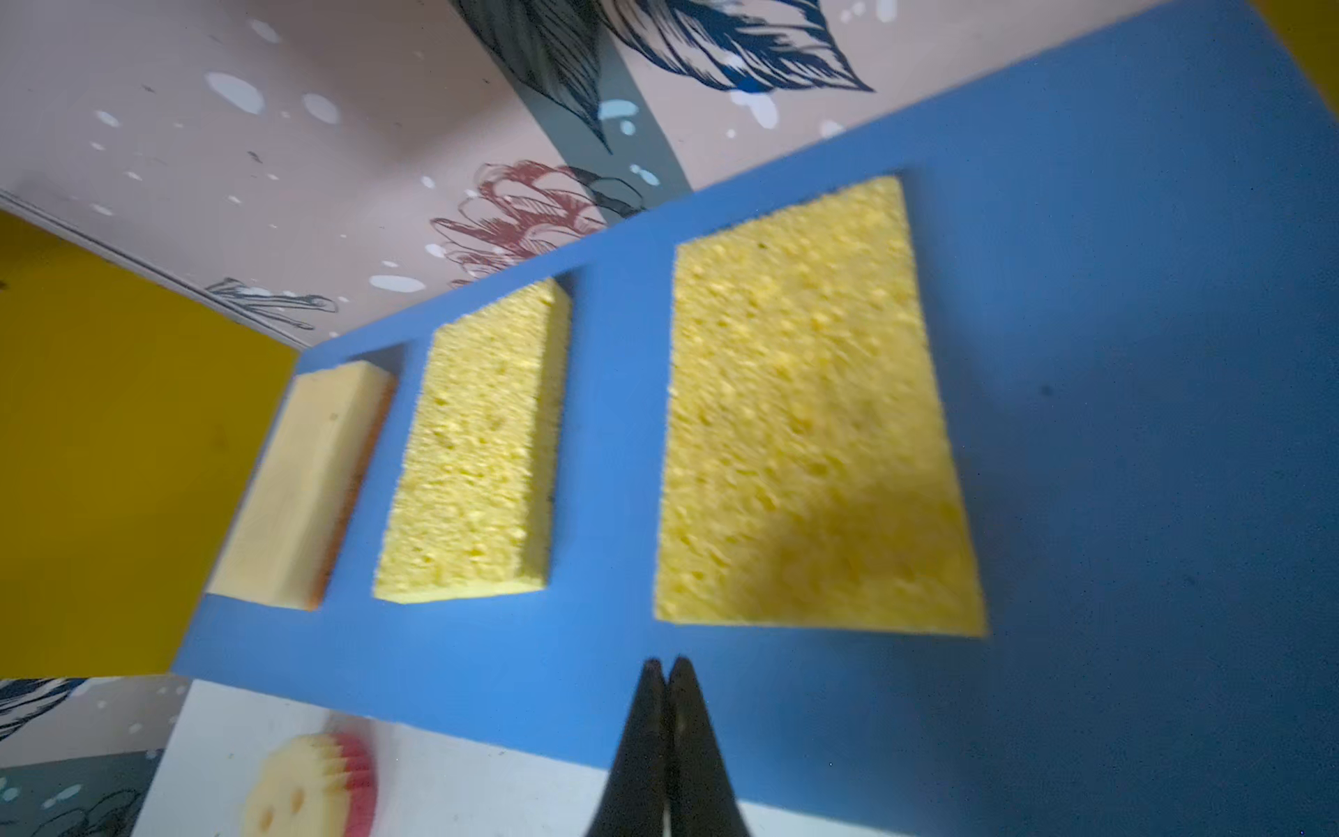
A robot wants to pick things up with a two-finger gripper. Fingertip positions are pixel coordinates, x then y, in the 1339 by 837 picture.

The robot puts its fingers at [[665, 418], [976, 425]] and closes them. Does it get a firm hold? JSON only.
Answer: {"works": true}

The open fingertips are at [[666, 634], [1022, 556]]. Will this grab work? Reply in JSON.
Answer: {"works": false, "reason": "off_balance"}

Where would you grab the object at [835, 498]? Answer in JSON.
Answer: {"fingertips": [[663, 421], [966, 368]]}

